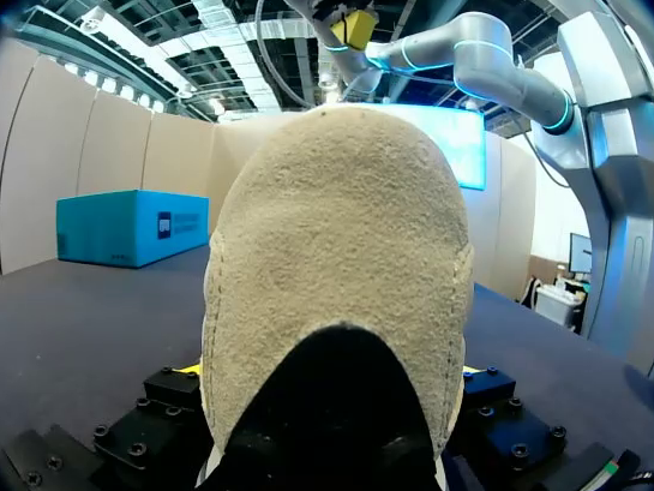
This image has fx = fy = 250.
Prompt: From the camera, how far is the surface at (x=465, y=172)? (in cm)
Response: About 167.8 centimeters

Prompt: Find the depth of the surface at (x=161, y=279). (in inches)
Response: About 12.8 inches

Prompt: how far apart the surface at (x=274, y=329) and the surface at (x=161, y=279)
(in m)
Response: About 0.355 meters

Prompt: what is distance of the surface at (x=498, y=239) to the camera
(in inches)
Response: About 85.6 inches

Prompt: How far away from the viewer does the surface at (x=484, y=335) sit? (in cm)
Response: About 21.1 centimeters

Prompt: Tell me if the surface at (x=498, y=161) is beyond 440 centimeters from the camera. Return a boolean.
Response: False

